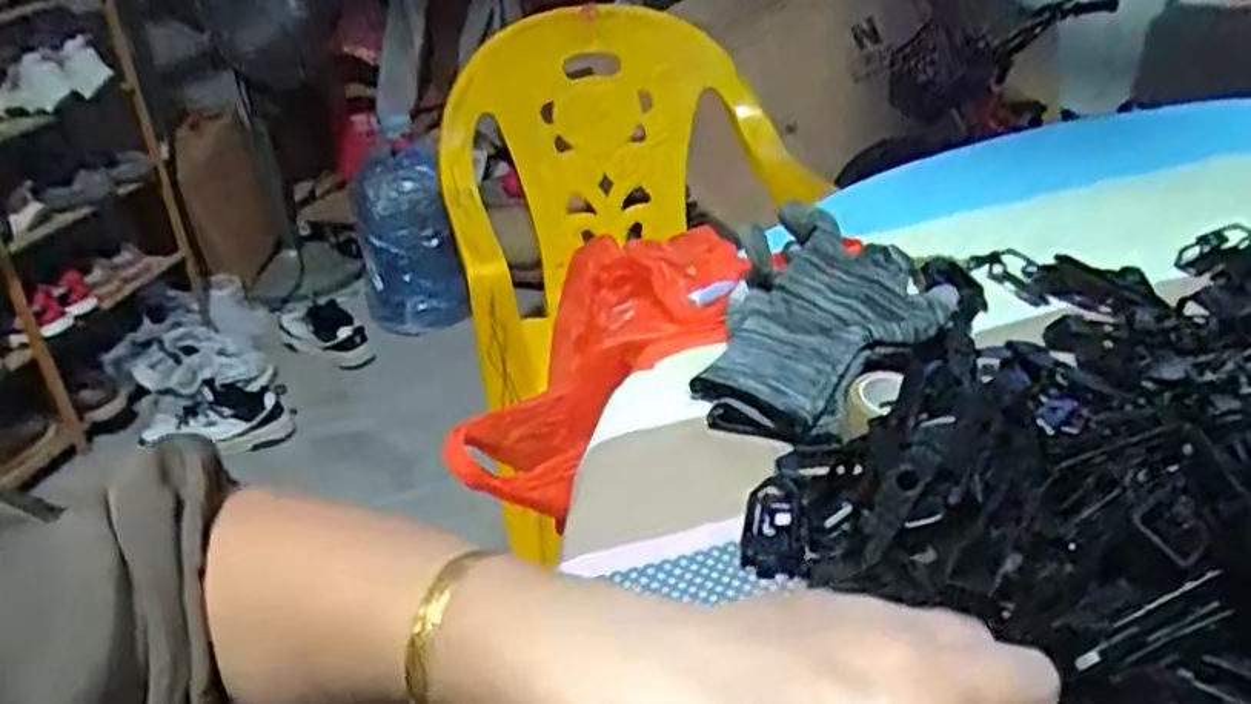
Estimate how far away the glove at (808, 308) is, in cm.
44.7
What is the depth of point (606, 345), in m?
0.47
